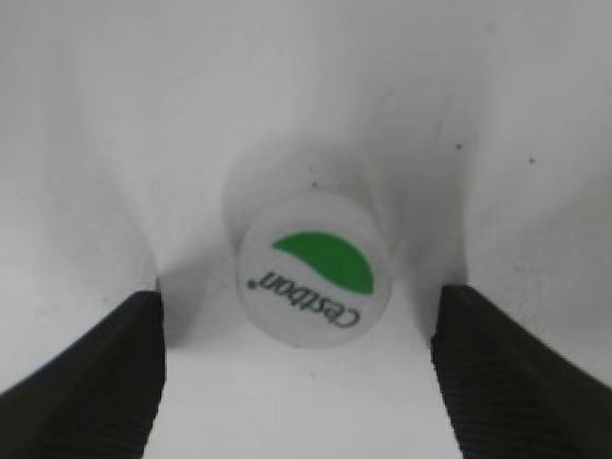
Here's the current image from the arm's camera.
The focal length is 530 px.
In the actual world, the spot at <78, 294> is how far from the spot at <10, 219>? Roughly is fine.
About 2 centimeters.
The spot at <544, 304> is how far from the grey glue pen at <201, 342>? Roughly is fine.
I can't tell, because I don't see any grey glue pen.
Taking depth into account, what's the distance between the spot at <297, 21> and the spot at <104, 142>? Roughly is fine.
The distance is about 4 centimeters.
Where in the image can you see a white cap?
<313, 268>
